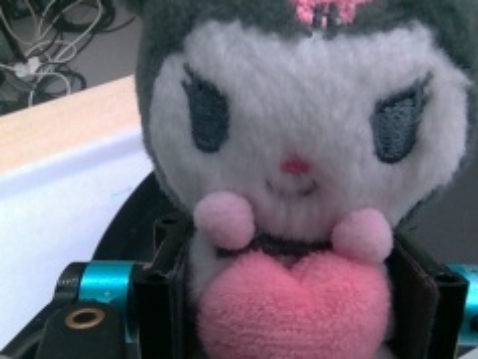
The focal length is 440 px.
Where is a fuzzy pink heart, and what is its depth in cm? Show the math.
Pixel: (293, 321)
Edge pixels: (205, 294), (373, 350)
Apparent size = √((373 − 205)² + (350 − 294)²) = 177 px
Physical size ≈ 3.0 cm
Distance from the camera = focal length × physical size ÷ apparent size = 440 × 3.0 ÷ 177 = 7.5 cm
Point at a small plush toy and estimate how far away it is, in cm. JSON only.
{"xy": [311, 79], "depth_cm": 5.8}
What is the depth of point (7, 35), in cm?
125.1
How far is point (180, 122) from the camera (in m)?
0.067
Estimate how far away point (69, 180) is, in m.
0.274
